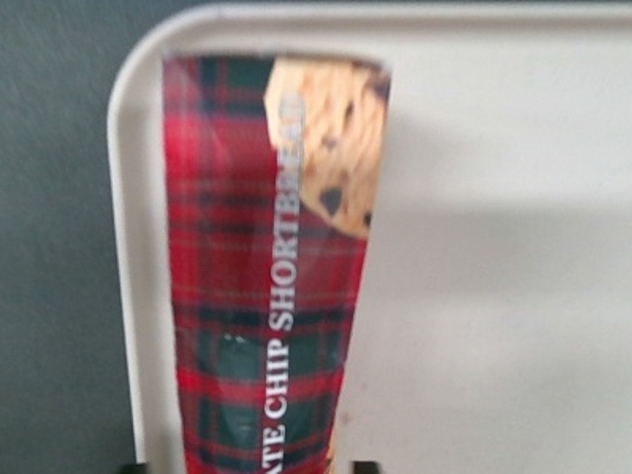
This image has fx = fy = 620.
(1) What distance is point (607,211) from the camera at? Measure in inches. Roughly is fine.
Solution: Depth: 8 inches.
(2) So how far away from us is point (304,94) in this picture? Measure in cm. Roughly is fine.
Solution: Roughly 10 centimetres.
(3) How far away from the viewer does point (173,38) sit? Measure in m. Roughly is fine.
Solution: That's 0.18 metres.
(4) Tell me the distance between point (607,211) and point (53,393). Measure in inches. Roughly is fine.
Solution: About 8 inches.
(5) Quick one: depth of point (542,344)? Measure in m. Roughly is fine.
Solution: Close to 0.21 metres.
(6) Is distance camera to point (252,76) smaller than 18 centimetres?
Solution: Yes.
